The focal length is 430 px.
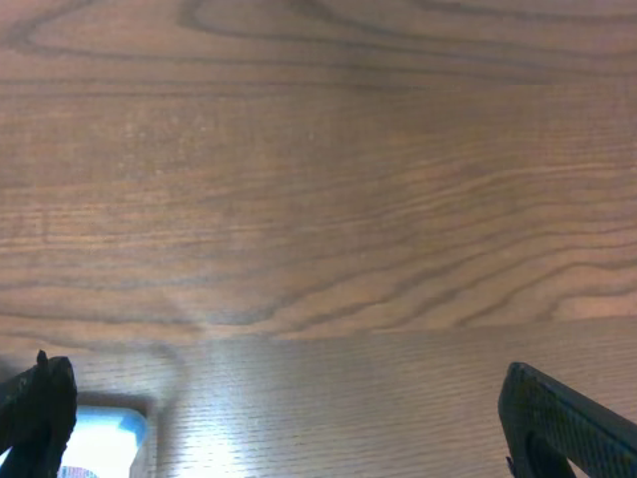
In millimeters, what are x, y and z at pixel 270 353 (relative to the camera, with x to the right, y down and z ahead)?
(-37, 88, 328)

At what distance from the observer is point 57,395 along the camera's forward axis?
0.085 m

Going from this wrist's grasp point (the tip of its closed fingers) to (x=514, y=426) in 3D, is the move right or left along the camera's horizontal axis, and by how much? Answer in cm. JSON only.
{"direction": "right", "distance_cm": 4.9}

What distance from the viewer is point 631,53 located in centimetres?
37.3

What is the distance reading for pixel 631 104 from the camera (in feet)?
1.219

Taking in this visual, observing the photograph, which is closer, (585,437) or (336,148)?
(585,437)

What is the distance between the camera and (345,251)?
0.338 meters

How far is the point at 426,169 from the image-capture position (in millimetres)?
349

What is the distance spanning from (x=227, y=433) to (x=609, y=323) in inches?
12.37

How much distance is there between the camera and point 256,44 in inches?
13.31

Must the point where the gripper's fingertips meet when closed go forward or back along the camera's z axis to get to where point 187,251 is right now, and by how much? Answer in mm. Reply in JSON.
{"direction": "forward", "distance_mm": 230}

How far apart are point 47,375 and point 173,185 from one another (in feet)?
0.855

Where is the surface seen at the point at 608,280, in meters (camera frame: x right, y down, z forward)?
(0.232, 0.033, 0.362)

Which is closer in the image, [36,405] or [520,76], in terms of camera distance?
[36,405]

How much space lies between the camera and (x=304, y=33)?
343 mm

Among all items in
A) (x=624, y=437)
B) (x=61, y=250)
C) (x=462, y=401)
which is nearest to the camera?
(x=624, y=437)

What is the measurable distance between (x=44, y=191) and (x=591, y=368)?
0.450 metres

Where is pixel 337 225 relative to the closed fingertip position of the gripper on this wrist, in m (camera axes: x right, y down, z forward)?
(0.022, -0.045, 0.244)

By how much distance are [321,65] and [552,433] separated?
1.040ft

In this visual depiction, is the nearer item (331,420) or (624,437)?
(624,437)

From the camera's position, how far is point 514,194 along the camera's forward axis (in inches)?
14.02

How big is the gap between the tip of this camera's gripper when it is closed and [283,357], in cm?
24.2

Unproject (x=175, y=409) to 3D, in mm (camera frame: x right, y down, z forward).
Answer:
(-108, 129, 318)

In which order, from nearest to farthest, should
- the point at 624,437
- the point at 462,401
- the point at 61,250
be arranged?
the point at 624,437, the point at 61,250, the point at 462,401

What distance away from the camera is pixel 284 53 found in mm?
340

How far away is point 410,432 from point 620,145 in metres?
0.288

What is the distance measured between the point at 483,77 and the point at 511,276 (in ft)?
0.532
